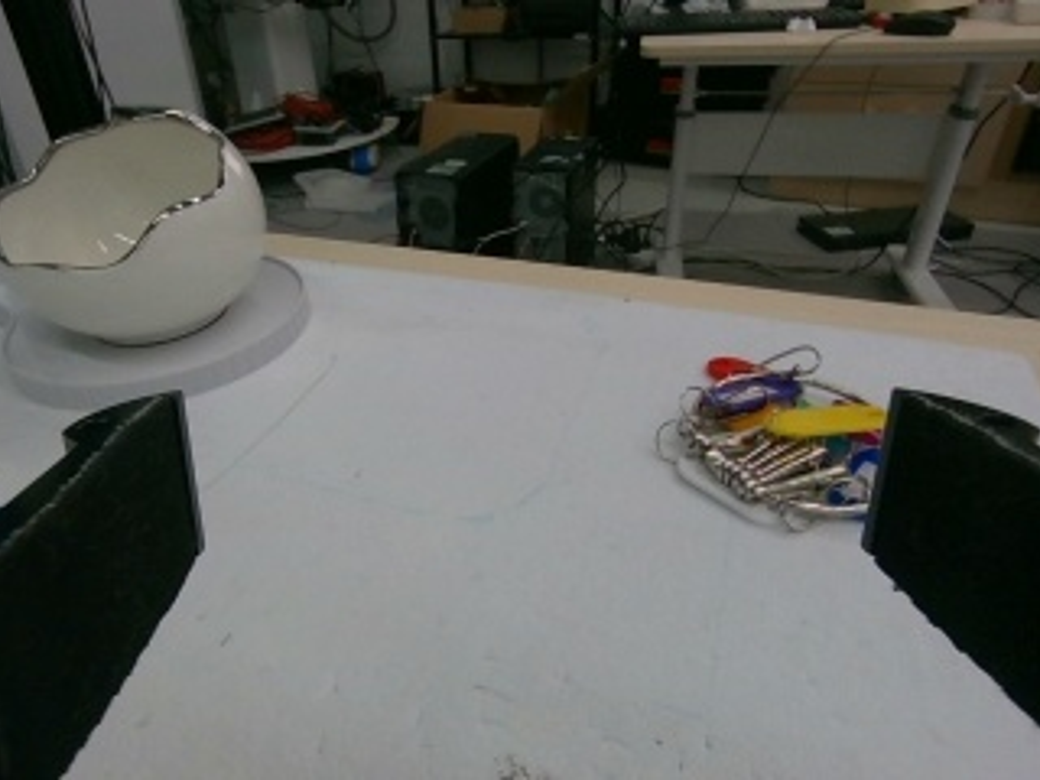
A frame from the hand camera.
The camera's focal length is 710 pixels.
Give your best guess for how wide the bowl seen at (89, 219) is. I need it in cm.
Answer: 12.6 cm
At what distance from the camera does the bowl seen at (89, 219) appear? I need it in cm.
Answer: 40.5 cm
